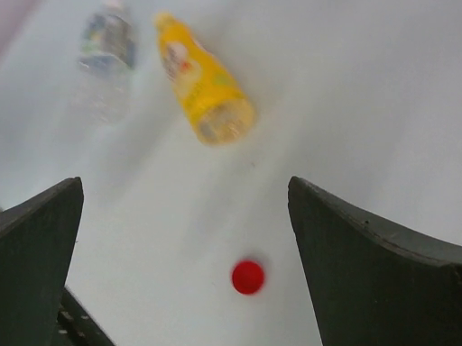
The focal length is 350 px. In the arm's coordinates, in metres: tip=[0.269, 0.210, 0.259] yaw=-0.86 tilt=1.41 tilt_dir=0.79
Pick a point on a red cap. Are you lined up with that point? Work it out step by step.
Red cap: pixel (248, 277)
Spot straight below the gripper: (295, 268)
Error right in the image: about -0.044 m
Error up in the image: about -0.005 m
Image right, in the arm's axes = (cos(yaw), sin(yaw)) = (cos(-0.86), sin(-0.86)) = (0.652, -0.758)
Image up, in the arm's axes = (-sin(yaw), cos(yaw)) = (0.758, 0.652)
Move = error right * image right + error up * image up = -0.044 * (0.652, -0.758) + (-0.005) * (0.758, 0.652) = (-0.032, 0.030) m
Target = tip + move = (0.269, 0.210) + (-0.032, 0.030) = (0.237, 0.240) m
Distance to move = sqrt((-0.032)^2 + 0.030^2) = 0.044 m
Lined up (within 0.02 m)? 0.044 >= 0.02, so no
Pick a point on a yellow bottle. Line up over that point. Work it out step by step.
Yellow bottle: pixel (206, 88)
Spot straight below the gripper: (295, 268)
Error right in the image: about -0.050 m
Error up in the image: about 0.172 m
Image right, in the arm's axes = (cos(yaw), sin(yaw)) = (cos(-0.86), sin(-0.86)) = (0.652, -0.758)
Image up, in the arm's axes = (-sin(yaw), cos(yaw)) = (0.758, 0.652)
Move = error right * image right + error up * image up = -0.050 * (0.652, -0.758) + 0.172 * (0.758, 0.652) = (0.098, 0.150) m
Target = tip + move = (0.269, 0.210) + (0.098, 0.150) = (0.367, 0.360) m
Distance to move = sqrt(0.098^2 + 0.150^2) = 0.179 m
Already lined up (within 0.02 m)? 0.179 >= 0.02, so no
